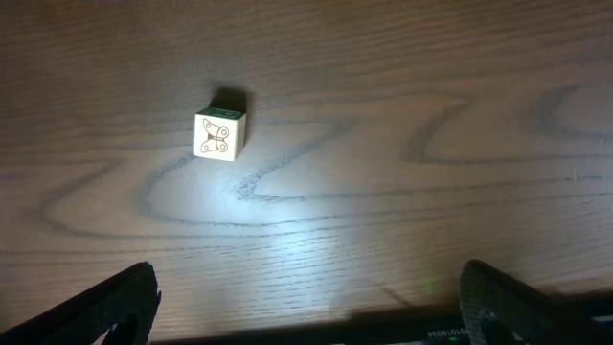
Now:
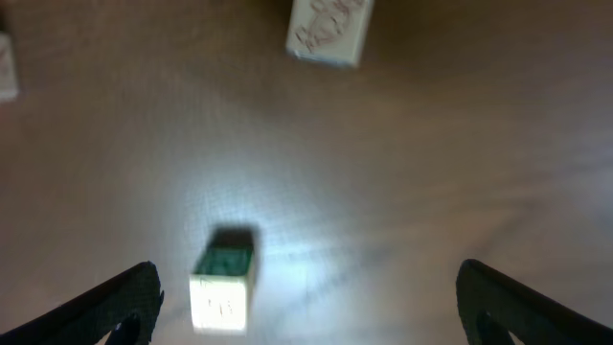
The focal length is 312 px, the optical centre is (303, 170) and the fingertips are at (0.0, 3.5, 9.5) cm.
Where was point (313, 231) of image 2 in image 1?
[295, 99]
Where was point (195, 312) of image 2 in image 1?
[197, 143]
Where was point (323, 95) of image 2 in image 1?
out of view
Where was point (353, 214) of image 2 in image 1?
[327, 89]
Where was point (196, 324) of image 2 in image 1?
[197, 153]
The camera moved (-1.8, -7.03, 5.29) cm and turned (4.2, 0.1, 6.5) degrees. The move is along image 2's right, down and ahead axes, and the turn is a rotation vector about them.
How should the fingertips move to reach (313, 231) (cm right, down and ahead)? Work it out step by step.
In image 1: (295, 99)
Lens distortion: small
Without the rotation = (295, 99) rotated by (-4.2, -0.1, -6.5) degrees = (288, 124)
Disparity in y = 124 - 231 = -107 px
Pixels from centre = 124 - 170 = -46 px
Depth = (focal length * move down - pixels from centre * move ahead) / disparity = (312 * (-7.03) - (-46) * 5.29) / (-107) = (-2193.36 - (-243.34)) / (-107) = -1950.02 / (-107) = 18.2 cm
Right of the camera = (x - centre x) * depth / focal length = (313 - 303) * 18.2 / 312 = 0.6 cm
Down from the camera = (y - centre y) * depth / focal length = (231 - 170) * 18.2 / 312 = 3.6 cm
Offset = (right, down, depth) - fingertips = (0.6, 3.6, 18.2) - (0.0, 3.5, 9.5) = (0.6, 0.1, 8.7) cm
Between the fingers? no
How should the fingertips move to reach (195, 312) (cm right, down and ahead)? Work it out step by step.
In image 1: (197, 143)
Lens distortion: small
Without the rotation = (197, 143) rotated by (-4.2, -0.1, -6.5) degrees = (196, 178)
Disparity in y = 178 - 312 = -134 px
Pixels from centre = 178 - 170 = 8 px
Depth = (focal length * move down - pixels from centre * move ahead) / disparity = (312 * (-7.03) - 8 * 5.29) / (-134) = (-2193.36 - 42.32) / (-134) = -2235.68 / (-134) = 16.7 cm
Right of the camera = (x - centre x) * depth / focal length = (195 - 303) * 16.7 / 312 = -5.8 cm
Down from the camera = (y - centre y) * depth / focal length = (312 - 170) * 16.7 / 312 = 7.6 cm
Offset = (right, down, depth) - fingertips = (-5.8, 7.6, 16.7) - (0.0, 3.5, 9.5) = (-5.8, 4.1, 7.2) cm
Between the fingers? no
